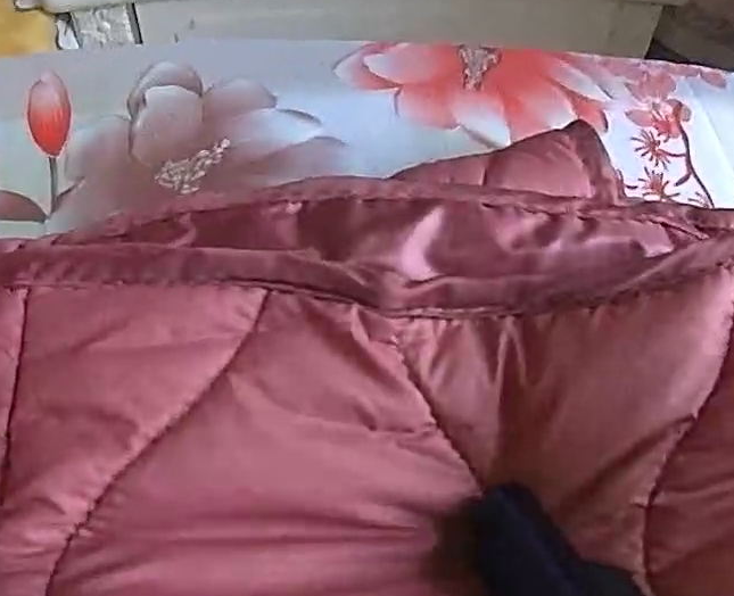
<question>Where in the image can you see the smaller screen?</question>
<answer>No smaller screen in view, so I can't say.</answer>
<question>Range to the pink quilted coat at (254, 581)?</question>
<answer>Estimated at 0.094 m.</answer>
<question>Determine whether the spot at pixel (610, 48) is located at a distance greater than 0.3 m from the camera.</question>
<answer>yep</answer>
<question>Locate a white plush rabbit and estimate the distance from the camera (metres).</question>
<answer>I can't spot any white plush rabbit.</answer>
<question>Estimate the distance between the camera and the spot at pixel (675, 390).</question>
<answer>About 0.107 m from the camera.</answer>
